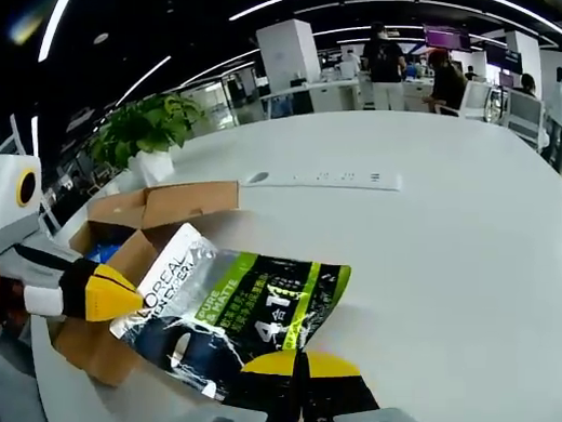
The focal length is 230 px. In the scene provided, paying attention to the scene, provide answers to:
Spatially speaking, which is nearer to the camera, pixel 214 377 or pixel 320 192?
pixel 214 377

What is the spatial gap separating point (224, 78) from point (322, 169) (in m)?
6.503

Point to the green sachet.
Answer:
(240, 310)

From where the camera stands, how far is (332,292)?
0.143 meters

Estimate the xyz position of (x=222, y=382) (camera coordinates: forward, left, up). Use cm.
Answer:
(10.7, 3.9, -10.2)

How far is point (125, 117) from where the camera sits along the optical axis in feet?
1.694

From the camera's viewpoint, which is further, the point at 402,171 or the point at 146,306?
the point at 402,171

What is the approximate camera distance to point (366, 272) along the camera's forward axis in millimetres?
195

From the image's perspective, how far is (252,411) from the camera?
1.94 inches

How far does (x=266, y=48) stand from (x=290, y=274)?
579.5cm

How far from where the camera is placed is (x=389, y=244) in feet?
0.709

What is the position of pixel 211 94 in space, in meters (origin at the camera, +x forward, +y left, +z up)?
(5.643, 1.979, 3.308)

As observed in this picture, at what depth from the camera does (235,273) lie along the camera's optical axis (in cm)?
17.1

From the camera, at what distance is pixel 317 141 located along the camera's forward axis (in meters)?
0.561

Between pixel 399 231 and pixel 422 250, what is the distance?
0.122 ft

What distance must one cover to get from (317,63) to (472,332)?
5926 mm

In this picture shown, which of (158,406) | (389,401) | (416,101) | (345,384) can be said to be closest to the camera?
(345,384)

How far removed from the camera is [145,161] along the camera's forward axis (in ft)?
2.046
